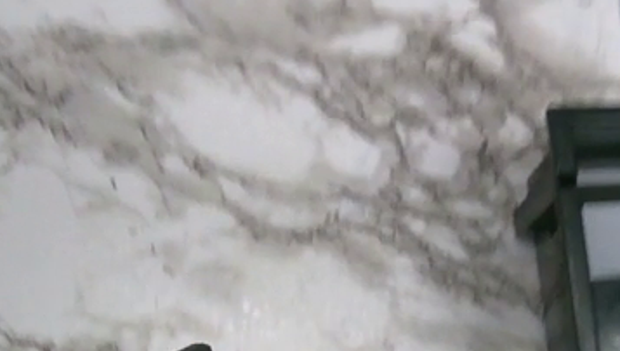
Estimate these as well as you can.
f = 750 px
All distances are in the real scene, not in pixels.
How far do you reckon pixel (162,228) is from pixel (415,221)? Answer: 12.2 cm
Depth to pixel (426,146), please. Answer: 39.3 cm
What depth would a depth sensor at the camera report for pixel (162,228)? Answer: 38.4 cm
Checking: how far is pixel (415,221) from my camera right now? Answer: 38.1 cm
